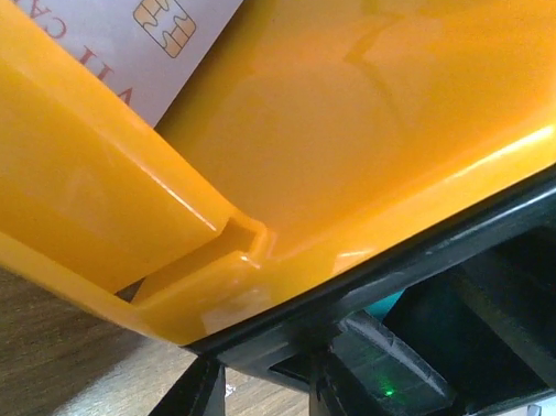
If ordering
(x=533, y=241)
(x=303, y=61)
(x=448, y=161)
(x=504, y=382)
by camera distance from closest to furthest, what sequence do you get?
1. (x=448, y=161)
2. (x=303, y=61)
3. (x=533, y=241)
4. (x=504, y=382)

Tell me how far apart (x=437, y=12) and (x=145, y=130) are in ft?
0.15

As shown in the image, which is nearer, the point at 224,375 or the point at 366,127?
the point at 366,127

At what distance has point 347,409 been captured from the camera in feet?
0.22

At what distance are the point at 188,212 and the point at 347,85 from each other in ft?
0.10

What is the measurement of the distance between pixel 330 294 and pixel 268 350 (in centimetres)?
2.1

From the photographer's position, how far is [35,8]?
68mm

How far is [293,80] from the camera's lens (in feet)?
0.24

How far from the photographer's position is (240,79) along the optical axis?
82 millimetres

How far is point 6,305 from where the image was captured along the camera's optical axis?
7.9 centimetres

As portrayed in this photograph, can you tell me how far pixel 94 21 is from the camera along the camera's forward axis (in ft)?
0.24

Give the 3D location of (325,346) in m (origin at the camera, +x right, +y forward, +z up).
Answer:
(0.009, 0.086, -0.028)

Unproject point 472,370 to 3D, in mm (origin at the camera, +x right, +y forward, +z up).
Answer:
(68, 150, -57)

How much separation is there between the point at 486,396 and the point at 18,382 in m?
0.14

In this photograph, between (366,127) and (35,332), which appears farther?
(35,332)

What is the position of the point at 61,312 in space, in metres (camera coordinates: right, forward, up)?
(-0.045, 0.086, -0.021)

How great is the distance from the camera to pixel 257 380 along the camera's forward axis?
134mm

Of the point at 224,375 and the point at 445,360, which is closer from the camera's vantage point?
the point at 224,375

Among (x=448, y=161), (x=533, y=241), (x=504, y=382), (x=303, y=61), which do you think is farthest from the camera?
(x=504, y=382)

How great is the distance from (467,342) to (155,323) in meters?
0.13

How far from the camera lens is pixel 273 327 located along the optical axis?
0.07 metres

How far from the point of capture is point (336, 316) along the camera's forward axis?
0.229ft
